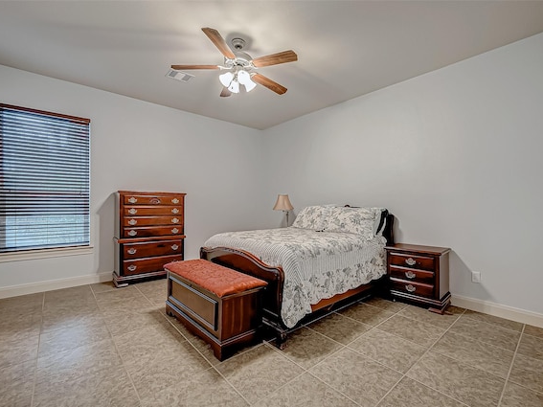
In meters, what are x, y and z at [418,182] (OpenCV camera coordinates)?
(1.86, -0.27, 3.44)

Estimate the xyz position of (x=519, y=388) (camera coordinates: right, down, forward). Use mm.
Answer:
(1566, 1168, 1734)

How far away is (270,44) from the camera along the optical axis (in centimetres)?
267

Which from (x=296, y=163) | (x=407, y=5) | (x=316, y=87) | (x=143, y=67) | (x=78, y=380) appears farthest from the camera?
(x=296, y=163)

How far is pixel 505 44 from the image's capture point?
279 centimetres

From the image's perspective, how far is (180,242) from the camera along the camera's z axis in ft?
13.4

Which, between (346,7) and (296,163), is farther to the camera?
(296,163)

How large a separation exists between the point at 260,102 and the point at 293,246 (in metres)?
2.75

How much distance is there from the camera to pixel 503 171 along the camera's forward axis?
2828 millimetres

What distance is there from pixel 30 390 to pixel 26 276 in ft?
7.36

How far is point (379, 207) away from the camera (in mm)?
3802

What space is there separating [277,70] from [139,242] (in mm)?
2915

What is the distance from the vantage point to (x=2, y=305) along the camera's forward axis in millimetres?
2850

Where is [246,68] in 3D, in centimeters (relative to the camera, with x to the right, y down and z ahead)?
(-26, -138, 273)

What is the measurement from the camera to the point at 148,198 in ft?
12.5

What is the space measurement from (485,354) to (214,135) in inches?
185

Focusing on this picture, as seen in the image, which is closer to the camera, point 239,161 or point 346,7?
point 346,7

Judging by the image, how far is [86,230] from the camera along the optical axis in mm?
3680

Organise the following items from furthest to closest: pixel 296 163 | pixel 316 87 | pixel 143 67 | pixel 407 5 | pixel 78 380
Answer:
1. pixel 296 163
2. pixel 316 87
3. pixel 143 67
4. pixel 407 5
5. pixel 78 380

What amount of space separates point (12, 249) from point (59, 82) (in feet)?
7.22

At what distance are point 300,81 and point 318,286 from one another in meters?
2.60

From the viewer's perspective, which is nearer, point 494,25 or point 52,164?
point 494,25

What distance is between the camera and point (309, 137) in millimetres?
4802
